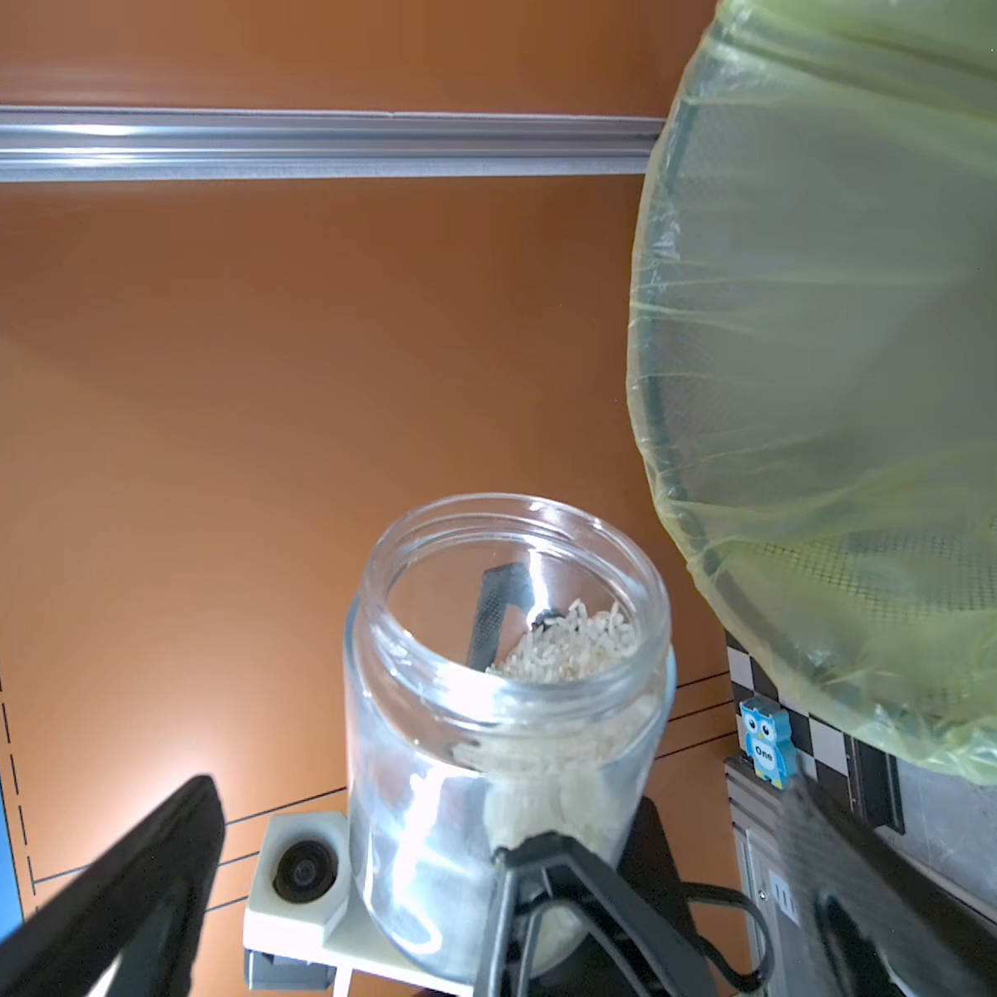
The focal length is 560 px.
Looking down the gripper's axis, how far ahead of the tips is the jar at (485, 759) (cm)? 2.5 cm
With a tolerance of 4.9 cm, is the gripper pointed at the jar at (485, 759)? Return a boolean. true
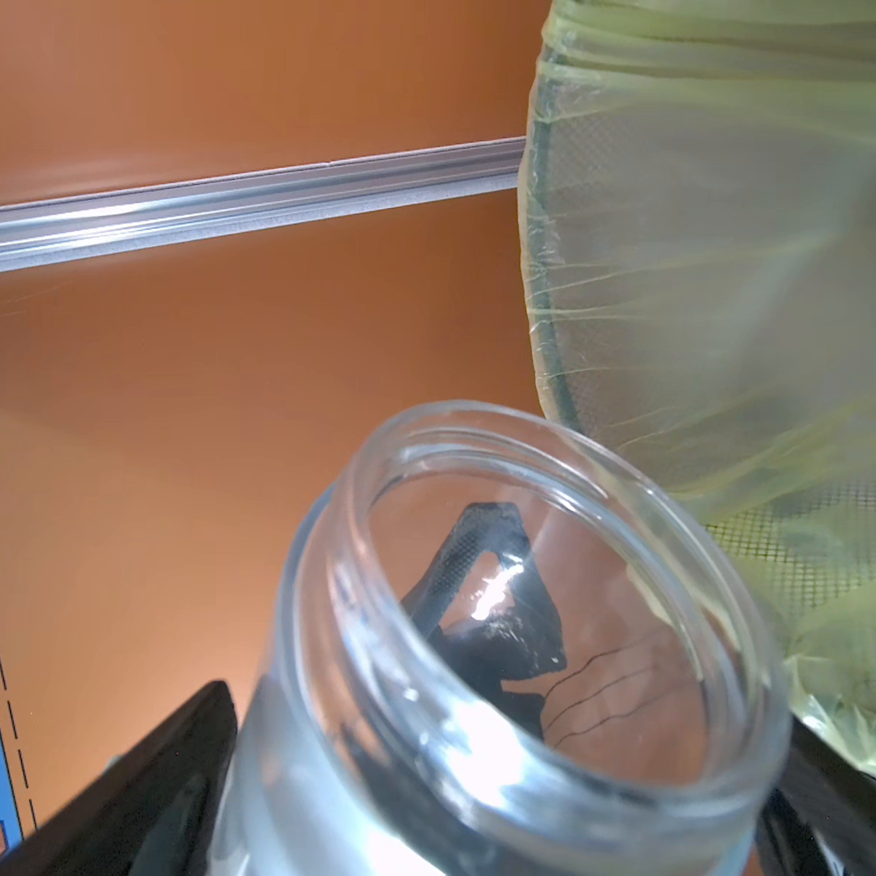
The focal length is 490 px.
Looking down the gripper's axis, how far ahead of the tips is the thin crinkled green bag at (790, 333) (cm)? 17.7 cm
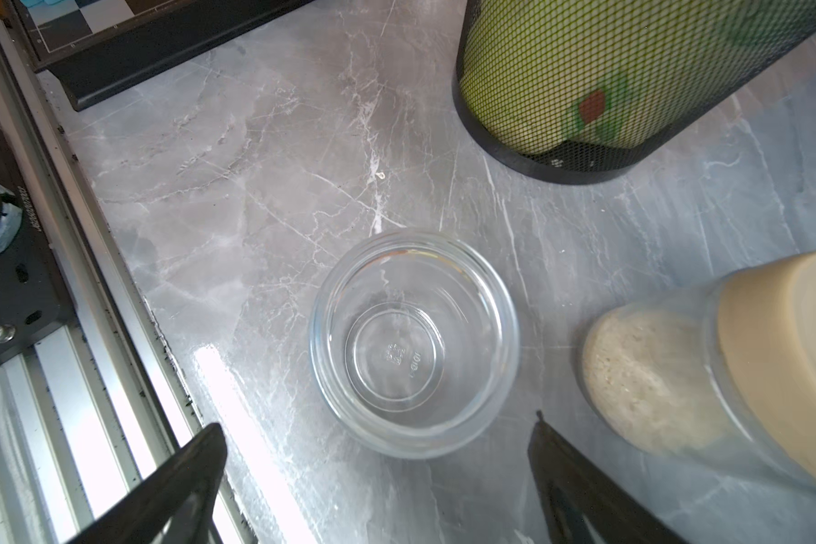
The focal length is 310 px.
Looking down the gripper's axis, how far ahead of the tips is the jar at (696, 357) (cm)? 3.7 cm
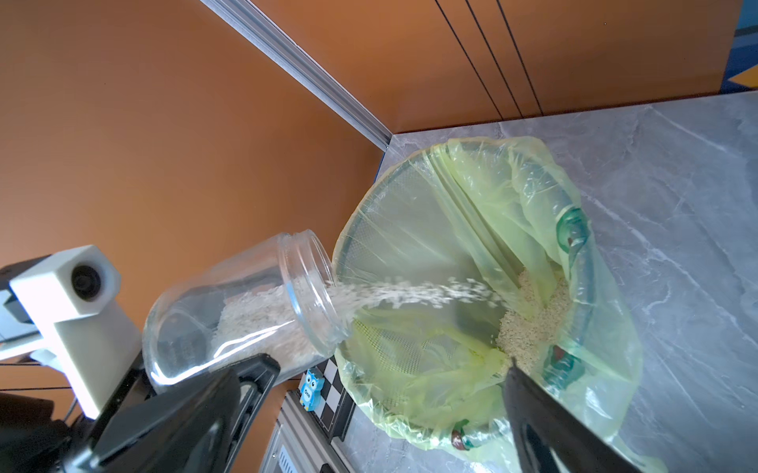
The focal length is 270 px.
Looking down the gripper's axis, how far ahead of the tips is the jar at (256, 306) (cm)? 5.9 cm
